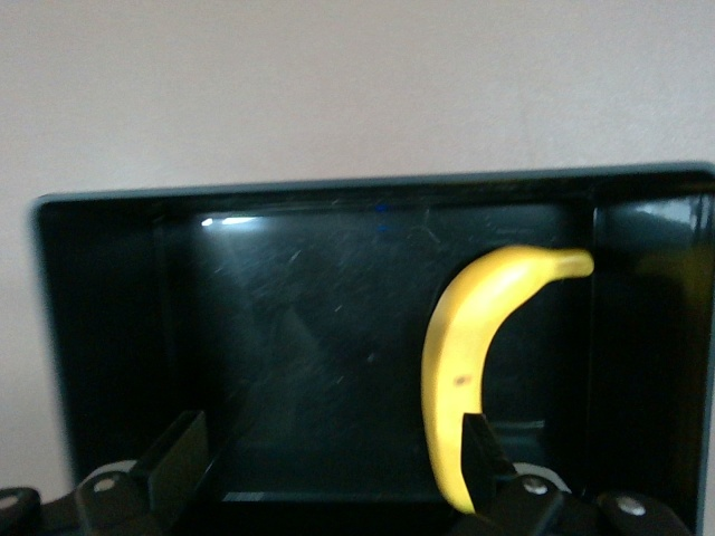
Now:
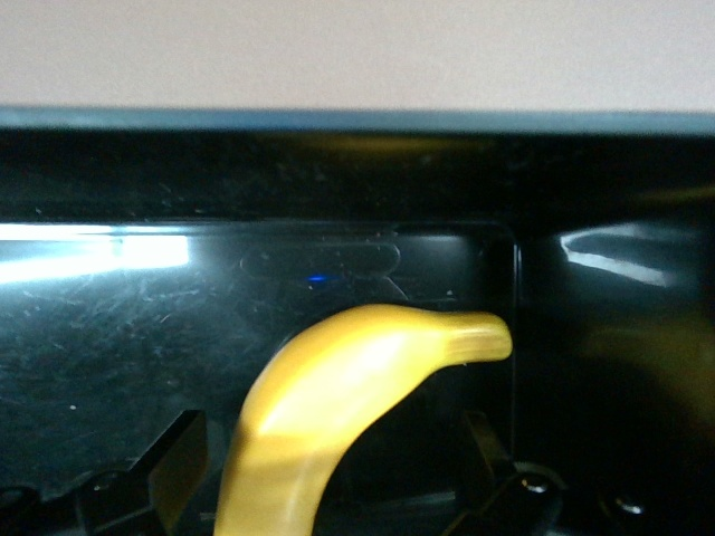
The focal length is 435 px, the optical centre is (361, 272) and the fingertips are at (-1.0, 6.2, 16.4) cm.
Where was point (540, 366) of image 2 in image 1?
[610, 280]
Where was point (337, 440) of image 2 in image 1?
[496, 318]
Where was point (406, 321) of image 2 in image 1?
[532, 254]
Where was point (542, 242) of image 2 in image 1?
[615, 207]
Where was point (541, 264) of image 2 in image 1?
[614, 219]
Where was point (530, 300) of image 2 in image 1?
[604, 241]
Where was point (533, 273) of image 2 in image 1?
[608, 225]
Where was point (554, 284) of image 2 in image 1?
[622, 231]
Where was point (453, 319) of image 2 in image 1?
[558, 253]
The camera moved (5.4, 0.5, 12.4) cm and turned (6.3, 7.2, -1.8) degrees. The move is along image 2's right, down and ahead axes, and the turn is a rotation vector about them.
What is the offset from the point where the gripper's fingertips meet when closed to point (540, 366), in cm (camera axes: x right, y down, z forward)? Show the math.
In image 1: (610, 280)
Lens distortion: small
Corrected for the turn = (610, 280) rotated by (-6.3, -7.2, 1.8) degrees = (543, 333)
Parallax in y = 333 - 366 = -33 px
Pixels from centre = 333 - 272 = 61 px
Depth = (focal length * move down - pixels from centre * move ahead) / parallax = (435 * 0.5 - 61 * 12.4) / (-33) = (217.5 - 756.4) / (-33) = -538.9 / (-33) = 16.3 cm
Right of the camera = (x - centre x) * depth / focal length = (540 - 361) * 16.3 / 435 = 6.7 cm
Down from the camera = (y - centre y) * depth / focal length = (366 - 272) * 16.3 / 435 = 3.5 cm
Offset = (right, down, depth) - fingertips = (6.7, 3.5, 16.3) - (-1.0, 6.2, 16.4) = (7.7, -2.7, -0.1) cm
Would closing now pinch that exact spot? no
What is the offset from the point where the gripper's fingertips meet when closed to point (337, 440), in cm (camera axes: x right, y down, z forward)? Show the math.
In image 1: (496, 318)
Lens distortion: small
Corrected for the turn = (496, 318) rotated by (-6.3, -7.2, 1.8) degrees = (438, 368)
Parallax in x = 438 - 337 = 101 px
Pixels from centre = 438 - 361 = 77 px
Depth = (focal length * move right - pixels from centre * move ahead) / parallax = (435 * 5.4 - 77 * 12.4) / 101 = (2349 - 954.8) / 101 = 1394.2 / 101 = 13.8 cm
Right of the camera = (x - centre x) * depth / focal length = (337 - 361) * 13.8 / 435 = -0.8 cm
Down from the camera = (y - centre y) * depth / focal length = (440 - 272) * 13.8 / 435 = 5.3 cm
Offset = (right, down, depth) - fingertips = (-0.8, 5.3, 13.8) - (-1.0, 6.2, 16.4) = (0.2, -0.9, -2.6) cm
Would closing now pinch that exact spot? maybe
